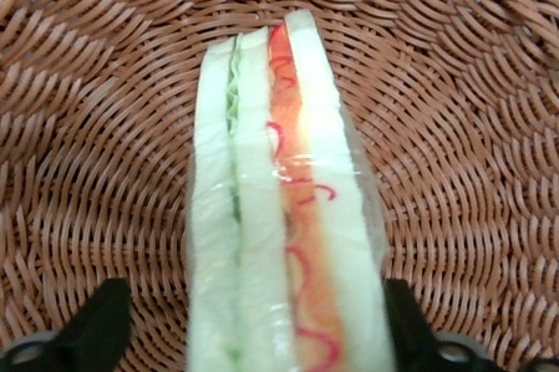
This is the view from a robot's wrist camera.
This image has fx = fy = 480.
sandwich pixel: (280, 255)
